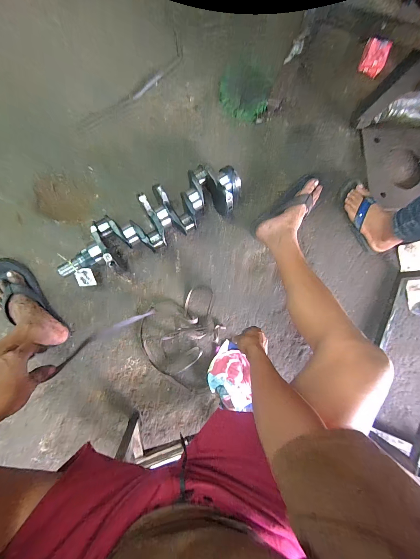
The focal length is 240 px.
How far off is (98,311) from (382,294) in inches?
37.49

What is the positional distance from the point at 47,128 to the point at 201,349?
2.725ft

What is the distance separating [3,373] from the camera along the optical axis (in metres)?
0.311

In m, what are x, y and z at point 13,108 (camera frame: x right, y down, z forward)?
(-0.594, -0.517, 0.721)

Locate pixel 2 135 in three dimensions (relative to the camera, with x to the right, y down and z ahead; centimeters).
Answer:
(-61.3, -42.7, 70.5)

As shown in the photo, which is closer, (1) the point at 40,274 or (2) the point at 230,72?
(1) the point at 40,274

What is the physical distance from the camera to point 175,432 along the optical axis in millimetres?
719

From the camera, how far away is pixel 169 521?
1.043ft

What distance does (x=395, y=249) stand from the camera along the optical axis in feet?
2.795

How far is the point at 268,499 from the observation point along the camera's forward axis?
1.161 feet

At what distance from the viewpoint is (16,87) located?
2.382ft

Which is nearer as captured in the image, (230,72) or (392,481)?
(392,481)

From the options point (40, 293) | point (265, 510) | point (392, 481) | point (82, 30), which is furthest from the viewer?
point (82, 30)

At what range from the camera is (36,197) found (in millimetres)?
716

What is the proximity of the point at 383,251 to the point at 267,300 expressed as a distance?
0.474m

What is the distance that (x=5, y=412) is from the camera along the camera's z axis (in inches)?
11.42

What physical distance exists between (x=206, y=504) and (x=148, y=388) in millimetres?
407

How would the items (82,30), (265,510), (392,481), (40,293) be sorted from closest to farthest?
1. (392,481)
2. (265,510)
3. (40,293)
4. (82,30)

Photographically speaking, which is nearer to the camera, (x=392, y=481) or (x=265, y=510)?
(x=392, y=481)

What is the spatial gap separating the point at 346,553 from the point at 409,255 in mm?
975

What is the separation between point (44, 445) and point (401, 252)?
4.332 feet

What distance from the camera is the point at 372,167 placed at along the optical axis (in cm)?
84.9

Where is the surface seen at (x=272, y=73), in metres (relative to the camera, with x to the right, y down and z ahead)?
(0.207, -0.679, 0.786)
